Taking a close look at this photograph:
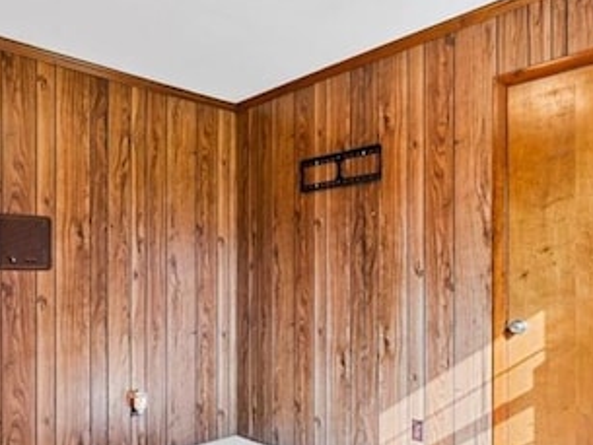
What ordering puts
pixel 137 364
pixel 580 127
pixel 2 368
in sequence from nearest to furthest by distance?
pixel 580 127
pixel 2 368
pixel 137 364

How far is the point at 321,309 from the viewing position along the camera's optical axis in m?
3.60

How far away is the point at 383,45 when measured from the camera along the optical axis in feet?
11.0

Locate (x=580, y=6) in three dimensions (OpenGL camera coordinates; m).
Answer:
(1.26, 0.94, -2.59)

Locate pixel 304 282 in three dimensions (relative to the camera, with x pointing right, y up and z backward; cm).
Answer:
(6, -41, -375)

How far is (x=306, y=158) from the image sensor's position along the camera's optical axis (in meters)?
3.84

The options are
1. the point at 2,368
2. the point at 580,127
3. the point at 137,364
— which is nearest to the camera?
the point at 580,127

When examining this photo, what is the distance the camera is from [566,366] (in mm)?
2466

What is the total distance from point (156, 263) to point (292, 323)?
101 centimetres

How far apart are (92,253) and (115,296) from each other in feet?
1.02

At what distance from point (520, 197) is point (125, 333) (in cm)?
253

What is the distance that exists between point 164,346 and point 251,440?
0.95m

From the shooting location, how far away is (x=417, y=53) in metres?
3.23

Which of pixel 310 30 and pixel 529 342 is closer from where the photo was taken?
pixel 529 342

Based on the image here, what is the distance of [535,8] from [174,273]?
2.68 metres

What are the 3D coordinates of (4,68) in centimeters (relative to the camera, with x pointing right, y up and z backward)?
(-163, 84, -331)

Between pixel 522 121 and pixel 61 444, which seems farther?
pixel 61 444

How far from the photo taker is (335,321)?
351cm

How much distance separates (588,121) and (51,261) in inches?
115

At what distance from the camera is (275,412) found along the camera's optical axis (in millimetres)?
3855

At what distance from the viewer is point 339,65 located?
3.62 meters

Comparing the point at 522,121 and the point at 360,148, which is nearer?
the point at 522,121

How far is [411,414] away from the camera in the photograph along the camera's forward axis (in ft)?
9.96
